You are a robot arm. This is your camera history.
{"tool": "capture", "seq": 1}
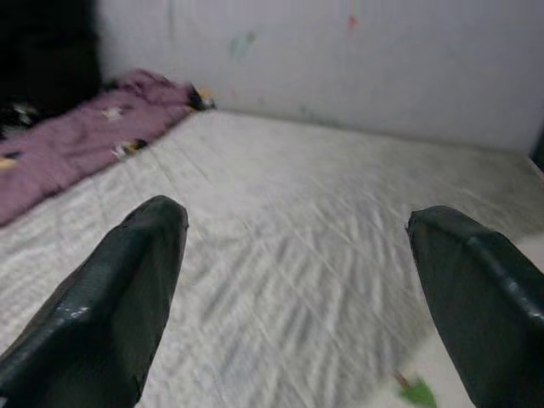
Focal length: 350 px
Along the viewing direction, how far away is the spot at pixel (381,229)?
78.7 centimeters

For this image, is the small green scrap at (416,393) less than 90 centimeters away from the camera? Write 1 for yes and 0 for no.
1

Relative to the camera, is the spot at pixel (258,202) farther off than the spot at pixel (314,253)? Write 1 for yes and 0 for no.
1

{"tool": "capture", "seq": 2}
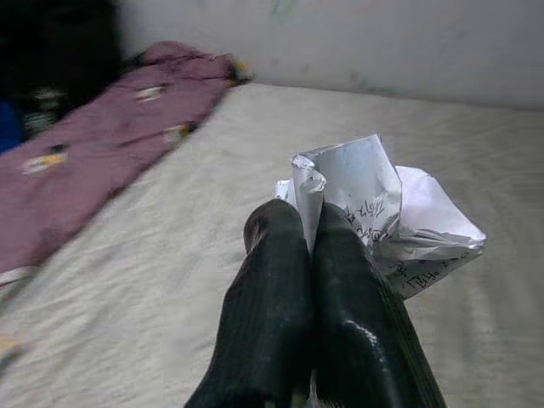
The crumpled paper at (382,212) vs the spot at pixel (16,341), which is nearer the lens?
The crumpled paper at (382,212)

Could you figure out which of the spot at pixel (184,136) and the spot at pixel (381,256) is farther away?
The spot at pixel (184,136)

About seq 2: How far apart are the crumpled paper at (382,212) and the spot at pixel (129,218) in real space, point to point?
67.3 centimeters

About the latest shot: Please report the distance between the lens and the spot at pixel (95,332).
49.6 centimeters

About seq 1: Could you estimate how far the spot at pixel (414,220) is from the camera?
10.2 centimeters

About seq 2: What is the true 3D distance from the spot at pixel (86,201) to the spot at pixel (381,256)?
72.9 centimeters

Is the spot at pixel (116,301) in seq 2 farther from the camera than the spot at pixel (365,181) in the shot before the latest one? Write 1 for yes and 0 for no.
0

